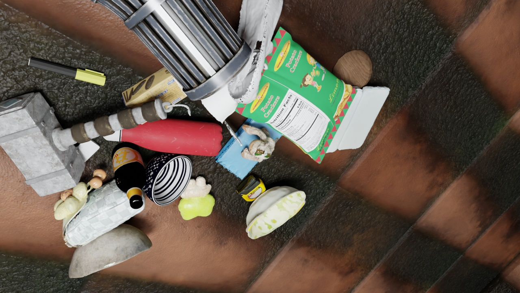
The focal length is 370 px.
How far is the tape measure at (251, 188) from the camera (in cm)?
97.6
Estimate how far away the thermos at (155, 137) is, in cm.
78.0
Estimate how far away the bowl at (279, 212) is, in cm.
99.8
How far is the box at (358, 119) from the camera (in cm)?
97.8
